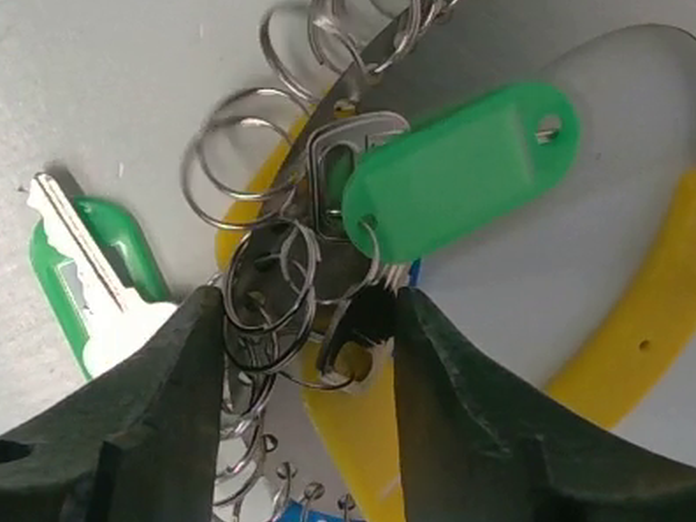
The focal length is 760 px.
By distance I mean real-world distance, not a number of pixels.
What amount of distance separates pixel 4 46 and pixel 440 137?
8.4 centimetres

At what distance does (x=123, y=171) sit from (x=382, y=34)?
57mm

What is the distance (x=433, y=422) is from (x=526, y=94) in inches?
2.72

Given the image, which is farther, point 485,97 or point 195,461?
point 485,97

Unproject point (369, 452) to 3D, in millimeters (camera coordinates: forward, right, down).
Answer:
(154, 4, 38)

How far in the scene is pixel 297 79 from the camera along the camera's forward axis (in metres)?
0.145

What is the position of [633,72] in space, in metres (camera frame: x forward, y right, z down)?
(0.149, 0.056, -0.037)

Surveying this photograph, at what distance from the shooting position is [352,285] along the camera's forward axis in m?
0.144

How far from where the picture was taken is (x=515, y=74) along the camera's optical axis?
0.483 ft

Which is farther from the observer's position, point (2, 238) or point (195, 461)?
point (2, 238)

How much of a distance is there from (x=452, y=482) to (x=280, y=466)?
78mm

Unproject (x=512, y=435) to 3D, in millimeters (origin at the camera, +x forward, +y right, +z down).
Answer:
(81, 17, 18)

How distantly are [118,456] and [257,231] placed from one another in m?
0.074

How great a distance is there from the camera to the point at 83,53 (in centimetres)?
14.0

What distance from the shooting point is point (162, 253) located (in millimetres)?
153

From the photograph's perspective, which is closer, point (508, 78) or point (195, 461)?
point (195, 461)

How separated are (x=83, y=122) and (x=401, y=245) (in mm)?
66

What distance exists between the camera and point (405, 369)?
0.126 m

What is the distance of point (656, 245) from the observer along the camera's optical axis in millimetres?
160

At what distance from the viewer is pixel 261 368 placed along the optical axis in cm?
14.1

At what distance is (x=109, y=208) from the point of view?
0.149 m
